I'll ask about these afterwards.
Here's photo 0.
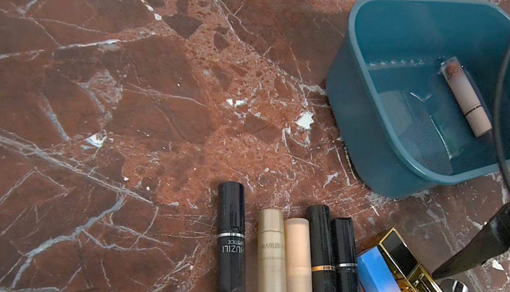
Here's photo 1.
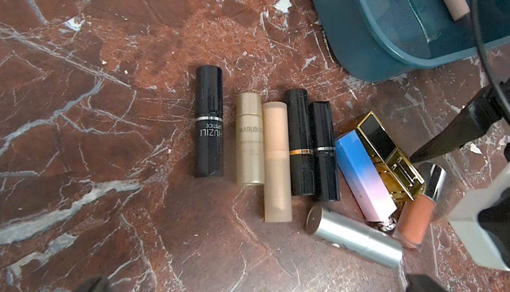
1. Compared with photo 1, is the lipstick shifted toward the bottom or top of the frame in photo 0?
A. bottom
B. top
A
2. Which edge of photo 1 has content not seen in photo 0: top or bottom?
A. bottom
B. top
A
